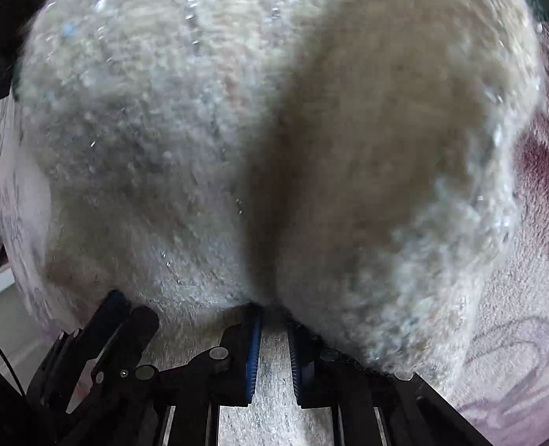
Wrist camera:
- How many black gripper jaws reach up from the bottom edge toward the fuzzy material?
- Two jaws
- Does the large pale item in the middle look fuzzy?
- Yes, it does
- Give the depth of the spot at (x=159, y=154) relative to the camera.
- From the lens, the spot at (x=159, y=154) is about 7.9 centimeters away.
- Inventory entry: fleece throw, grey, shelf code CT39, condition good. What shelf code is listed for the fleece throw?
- The shelf code listed for the fleece throw is CT39.
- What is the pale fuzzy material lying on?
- It is lying on a pinkish-purple patterned fabric.
